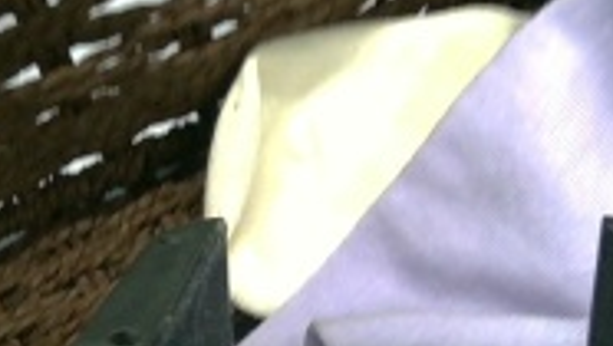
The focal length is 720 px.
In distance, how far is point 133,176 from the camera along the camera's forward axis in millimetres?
187

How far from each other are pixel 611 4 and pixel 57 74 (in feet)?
0.35

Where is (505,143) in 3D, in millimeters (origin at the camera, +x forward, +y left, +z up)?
(138, -39, 6)

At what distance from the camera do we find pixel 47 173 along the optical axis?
0.586 ft

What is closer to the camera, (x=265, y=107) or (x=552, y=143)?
(x=552, y=143)

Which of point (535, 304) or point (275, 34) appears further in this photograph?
point (275, 34)

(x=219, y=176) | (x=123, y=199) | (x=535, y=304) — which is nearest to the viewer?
(x=535, y=304)

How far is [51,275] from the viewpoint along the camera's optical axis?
0.17m

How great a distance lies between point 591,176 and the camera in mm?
136

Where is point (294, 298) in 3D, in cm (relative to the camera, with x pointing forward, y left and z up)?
(14.9, 0.2, -2.6)

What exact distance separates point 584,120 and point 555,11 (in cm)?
2.1

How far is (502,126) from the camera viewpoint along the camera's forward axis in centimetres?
13.8

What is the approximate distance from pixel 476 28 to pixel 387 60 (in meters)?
0.03

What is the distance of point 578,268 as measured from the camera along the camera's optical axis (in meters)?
0.13

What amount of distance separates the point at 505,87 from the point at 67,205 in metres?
0.11

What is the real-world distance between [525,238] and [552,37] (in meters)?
0.04

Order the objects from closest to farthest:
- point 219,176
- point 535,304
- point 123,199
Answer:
1. point 535,304
2. point 219,176
3. point 123,199

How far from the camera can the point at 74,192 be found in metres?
0.18

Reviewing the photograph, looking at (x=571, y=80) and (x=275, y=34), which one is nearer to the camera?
(x=571, y=80)

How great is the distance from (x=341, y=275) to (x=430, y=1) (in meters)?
0.08

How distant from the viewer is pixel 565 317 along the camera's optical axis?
12.9 centimetres

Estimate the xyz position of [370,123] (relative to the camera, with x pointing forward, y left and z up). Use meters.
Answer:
(0.170, -0.015, 0.011)

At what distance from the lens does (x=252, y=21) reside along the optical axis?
160 mm
